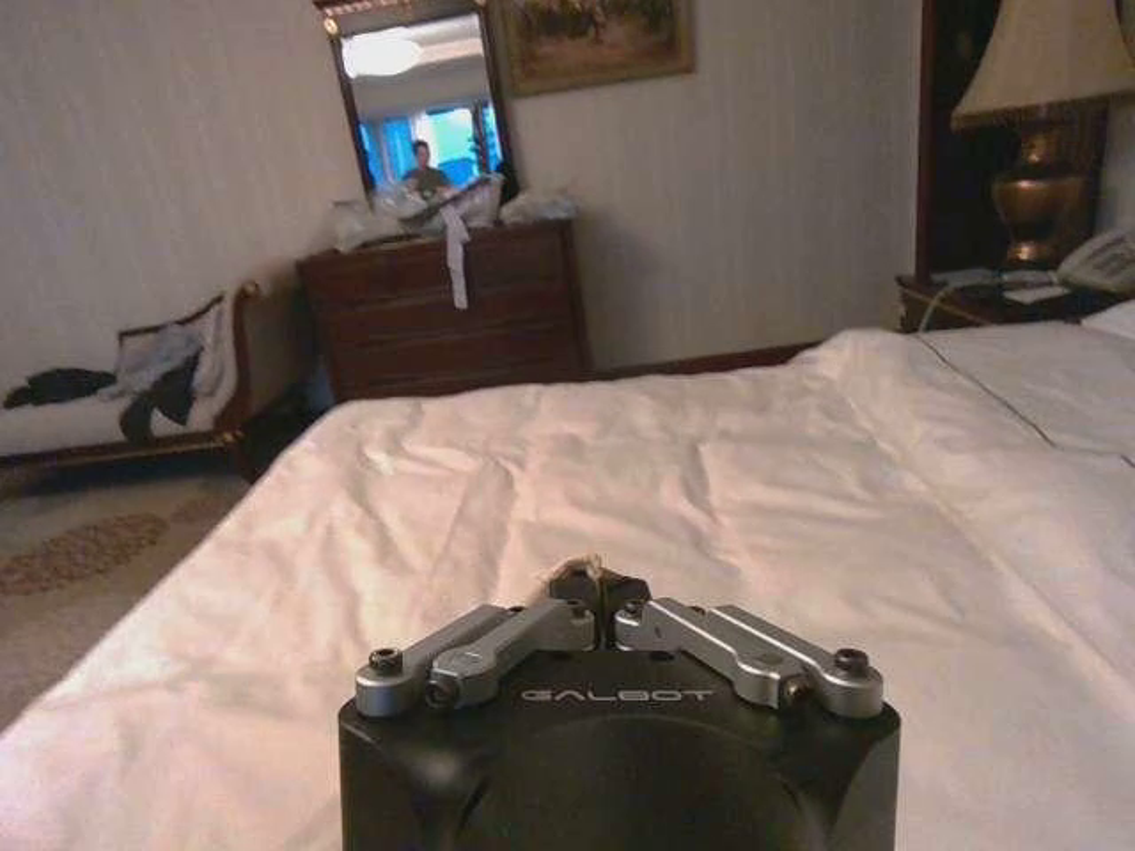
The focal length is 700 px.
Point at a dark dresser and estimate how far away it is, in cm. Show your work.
Pixel: (396, 337)
Edge pixels: (318, 333), (578, 297)
Size in the image = √((578 - 318)² + (333 - 297)²) = 262 px
Actual size ≈ 114.2 cm
Depth = focal length × actual size / size in the image = 700 × 114.2 / 262 = 305.1 cm
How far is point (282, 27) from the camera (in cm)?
305.0
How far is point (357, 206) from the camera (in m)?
2.958
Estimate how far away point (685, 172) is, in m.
3.206
